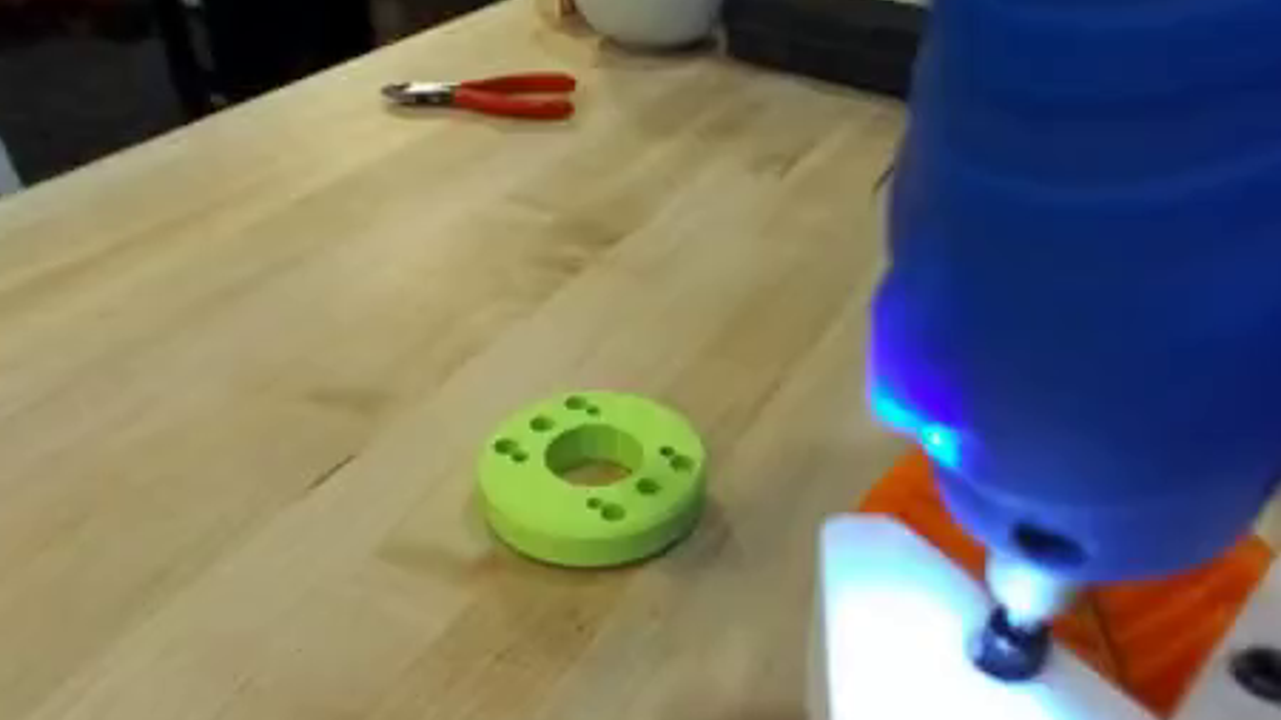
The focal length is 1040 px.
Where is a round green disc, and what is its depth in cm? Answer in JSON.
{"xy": [593, 456], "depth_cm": 41.9}
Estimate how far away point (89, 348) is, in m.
0.463
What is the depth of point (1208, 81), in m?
0.078
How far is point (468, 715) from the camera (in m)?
0.326
